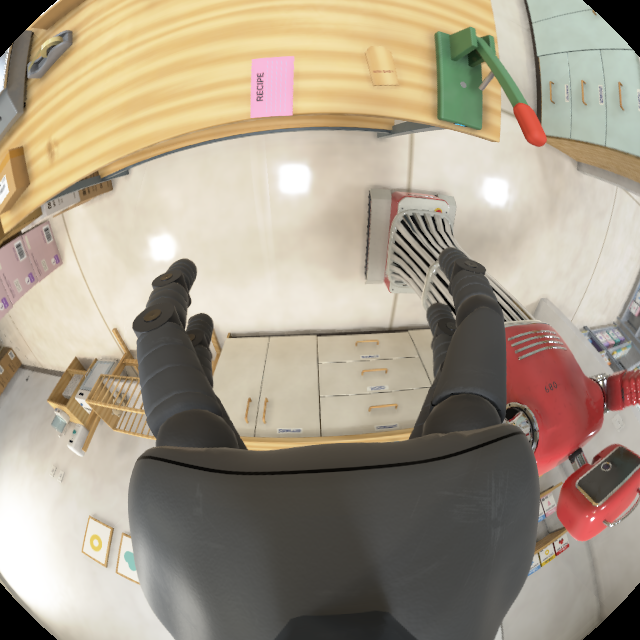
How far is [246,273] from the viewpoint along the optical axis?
145.9cm

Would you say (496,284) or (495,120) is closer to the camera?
(495,120)

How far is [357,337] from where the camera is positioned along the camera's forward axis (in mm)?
1627

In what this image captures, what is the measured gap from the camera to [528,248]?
135.9 cm

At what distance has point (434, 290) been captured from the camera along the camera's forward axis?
2.592 ft

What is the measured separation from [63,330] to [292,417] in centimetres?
268.4

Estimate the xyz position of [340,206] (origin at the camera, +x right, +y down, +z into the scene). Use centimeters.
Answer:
(11.0, -60.8, 123.9)

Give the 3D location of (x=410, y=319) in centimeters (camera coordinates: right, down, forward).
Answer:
(65.3, -0.4, 172.1)

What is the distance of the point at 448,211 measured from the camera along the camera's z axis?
3.360 ft

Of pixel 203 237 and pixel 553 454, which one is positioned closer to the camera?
pixel 553 454

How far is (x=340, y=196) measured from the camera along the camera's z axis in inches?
47.46

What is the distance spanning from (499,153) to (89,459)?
3.895 meters

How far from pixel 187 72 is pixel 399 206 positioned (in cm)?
98.4

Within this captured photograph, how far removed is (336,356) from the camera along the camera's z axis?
1494mm

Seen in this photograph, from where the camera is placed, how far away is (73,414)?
4.670 feet

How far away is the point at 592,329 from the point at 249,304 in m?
4.284

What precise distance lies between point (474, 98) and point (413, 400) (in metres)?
1.277

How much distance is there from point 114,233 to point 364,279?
5.608 ft

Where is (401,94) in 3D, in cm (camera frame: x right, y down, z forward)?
(15.0, -41.5, 30.8)

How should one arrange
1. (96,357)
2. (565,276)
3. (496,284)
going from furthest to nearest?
1. (96,357)
2. (565,276)
3. (496,284)

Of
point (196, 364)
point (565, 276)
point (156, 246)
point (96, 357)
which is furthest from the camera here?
point (96, 357)

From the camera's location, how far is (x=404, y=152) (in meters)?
1.050

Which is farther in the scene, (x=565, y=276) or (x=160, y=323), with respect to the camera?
(x=565, y=276)
